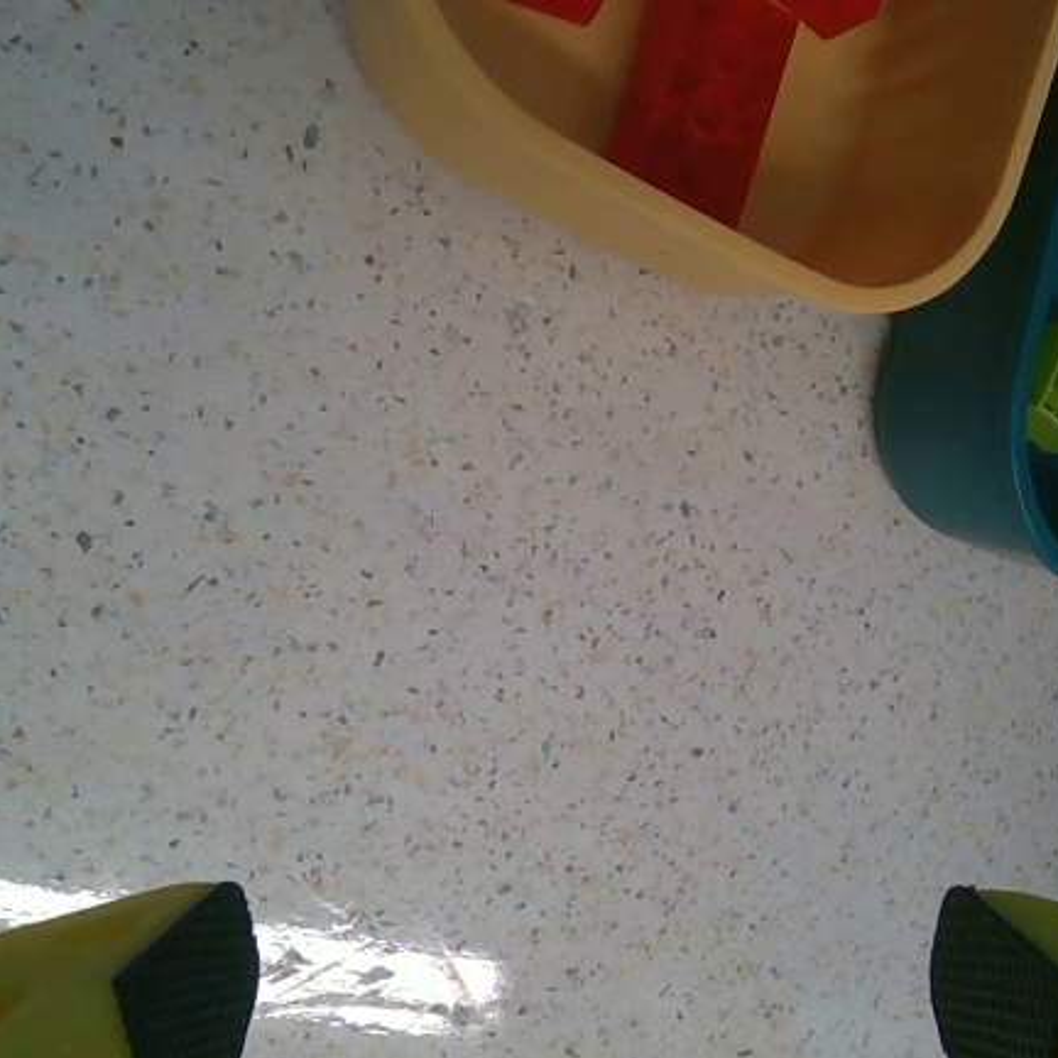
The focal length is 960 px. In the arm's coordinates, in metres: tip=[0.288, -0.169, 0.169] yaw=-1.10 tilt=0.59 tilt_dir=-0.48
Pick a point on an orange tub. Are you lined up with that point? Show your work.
Orange tub: at (535, 160)
Where the gripper would land: (285, 645)
Offset right in the image ~ 0.040 m
Offset up in the image ~ 0.102 m
Image right, in the arm's axes = (cos(yaw), sin(yaw)) = (cos(-1.10), sin(-1.10)) = (0.454, -0.891)
Image up, in the arm's axes = (-sin(yaw), cos(yaw)) = (0.891, 0.454)
Move = offset right * image right + offset up * image up = 0.040 * (0.454, -0.891) + 0.102 * (0.891, 0.454) = (0.109, 0.011) m
Target = tip + move = (0.288, -0.169) + (0.109, 0.011) = (0.397, -0.158) m
Length of the move = sqrt(0.109**2 + 0.011**2) = 0.110 m
Lined up (within 0.02 m)? 0.110 >= 0.02, so no
